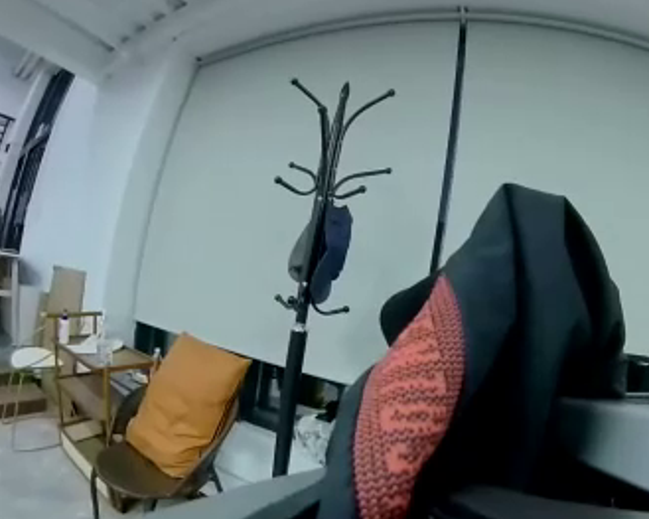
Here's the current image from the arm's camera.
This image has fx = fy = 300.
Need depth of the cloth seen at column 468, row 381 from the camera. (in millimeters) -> 79 millimeters
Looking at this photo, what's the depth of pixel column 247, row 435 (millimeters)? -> 1262 millimeters
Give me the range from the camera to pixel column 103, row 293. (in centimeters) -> 167.0 centimeters
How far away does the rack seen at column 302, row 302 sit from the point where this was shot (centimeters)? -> 82.3 centimeters
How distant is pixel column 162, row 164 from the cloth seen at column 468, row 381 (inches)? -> 89.9 inches
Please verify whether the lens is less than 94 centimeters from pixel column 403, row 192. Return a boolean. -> False
